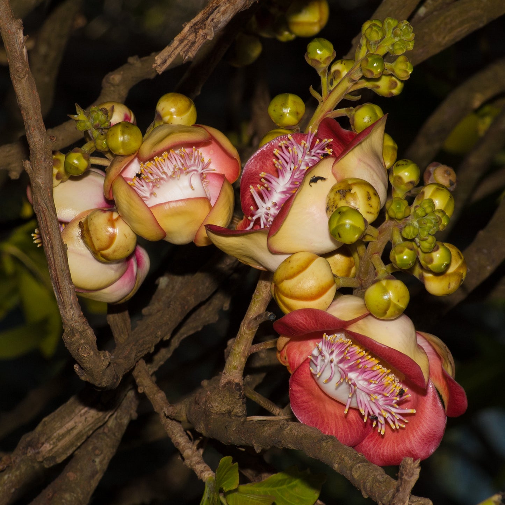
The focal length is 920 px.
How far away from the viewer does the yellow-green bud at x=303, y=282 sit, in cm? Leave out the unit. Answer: 33.7
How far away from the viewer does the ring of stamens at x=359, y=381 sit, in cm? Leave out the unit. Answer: 35.5
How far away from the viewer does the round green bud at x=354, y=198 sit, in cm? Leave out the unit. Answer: 33.5
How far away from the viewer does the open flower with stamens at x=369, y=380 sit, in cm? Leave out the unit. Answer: 35.4
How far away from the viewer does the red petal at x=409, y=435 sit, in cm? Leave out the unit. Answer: 36.6
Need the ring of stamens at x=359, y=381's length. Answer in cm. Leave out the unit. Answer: 4.6
